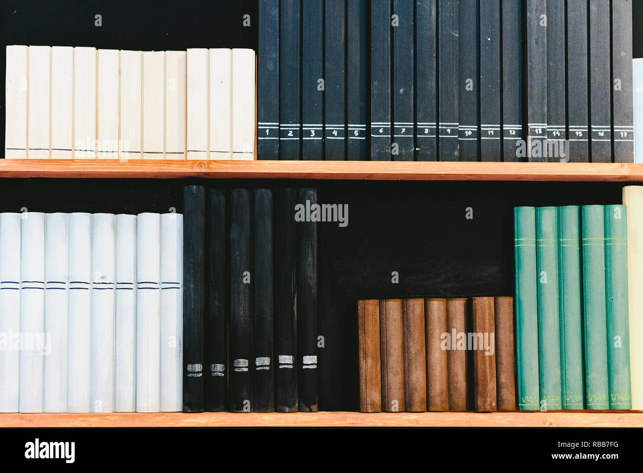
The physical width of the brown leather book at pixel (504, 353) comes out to 2cm.
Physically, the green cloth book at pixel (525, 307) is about 25cm in length.
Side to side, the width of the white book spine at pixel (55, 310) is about 2cm.
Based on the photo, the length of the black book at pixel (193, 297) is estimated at 27cm.
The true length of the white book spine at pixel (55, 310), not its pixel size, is 23cm.
